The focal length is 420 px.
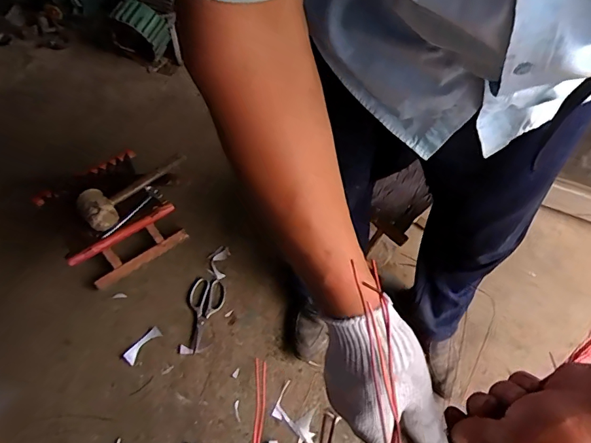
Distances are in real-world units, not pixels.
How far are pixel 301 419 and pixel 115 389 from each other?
1.525ft

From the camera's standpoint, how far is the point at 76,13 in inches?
55.26

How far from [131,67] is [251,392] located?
1.185 m

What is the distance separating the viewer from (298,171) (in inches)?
12.42

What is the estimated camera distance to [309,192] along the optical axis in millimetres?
322

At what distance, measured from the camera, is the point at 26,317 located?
1.058 m

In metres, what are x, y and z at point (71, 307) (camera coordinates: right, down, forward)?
(-0.603, 0.232, 1.154)

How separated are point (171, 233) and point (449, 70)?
0.962m

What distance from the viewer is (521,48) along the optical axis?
26.9 centimetres

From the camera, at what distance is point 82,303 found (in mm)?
1175

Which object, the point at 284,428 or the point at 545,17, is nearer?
the point at 545,17

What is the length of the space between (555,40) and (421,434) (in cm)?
29.8

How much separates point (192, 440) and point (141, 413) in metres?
0.142

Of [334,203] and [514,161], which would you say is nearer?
[334,203]

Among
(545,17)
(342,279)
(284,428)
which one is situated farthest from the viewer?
(284,428)

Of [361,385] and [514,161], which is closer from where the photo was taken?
[361,385]

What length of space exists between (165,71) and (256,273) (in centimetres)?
78.2

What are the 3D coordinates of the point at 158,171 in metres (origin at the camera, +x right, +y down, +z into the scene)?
(-0.359, -0.130, 1.123)

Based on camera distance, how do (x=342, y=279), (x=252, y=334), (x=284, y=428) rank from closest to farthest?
(x=342, y=279) → (x=284, y=428) → (x=252, y=334)

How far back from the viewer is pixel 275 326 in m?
1.117

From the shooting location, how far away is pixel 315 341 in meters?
1.057

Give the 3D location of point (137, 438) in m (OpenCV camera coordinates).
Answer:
(-0.376, 0.516, 1.011)

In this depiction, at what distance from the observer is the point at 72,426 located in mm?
1043
